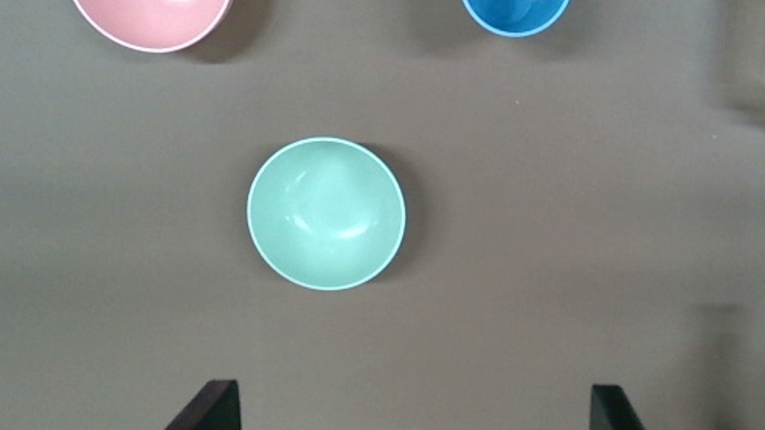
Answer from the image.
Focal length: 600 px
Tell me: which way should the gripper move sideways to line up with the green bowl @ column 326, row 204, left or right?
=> Left.
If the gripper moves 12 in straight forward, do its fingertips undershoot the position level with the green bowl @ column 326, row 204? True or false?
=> True.
